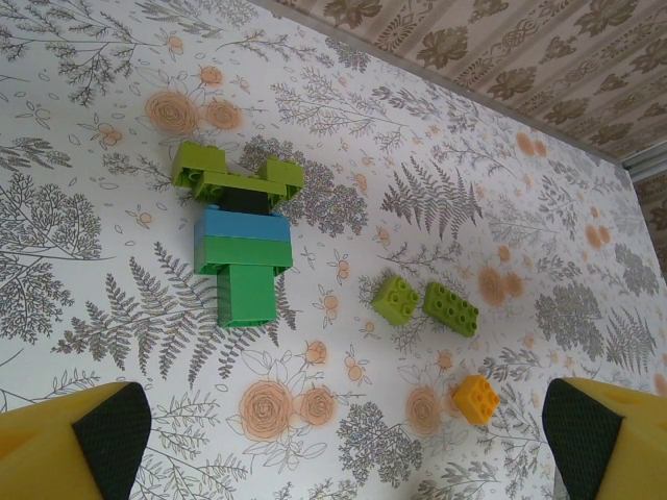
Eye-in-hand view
If the photo is cropped starting at the upper edge, would the orange brick at (475, 398) be removed before the darker green brick at (450, 308)? -> no
To slide the green block at (241, 242) horizontally in the image until it touches the loose lime brick at (396, 299), which way does the green block at (241, 242) move, right or left? -> right
Pulling a blind down over this picture from the top, which disappears first: the orange brick at (475, 398) or the loose lime brick at (396, 299)? -> the loose lime brick
Starting at the green block at (241, 242) and applying the offset to the loose lime brick at (396, 299) twice, on which side of the loose lime brick at (396, 299) do you land, left or right? -> right
Moving sideways at a steady speed, the darker green brick at (450, 308) would exit the picture quickest by heading which way, right or left? -> right
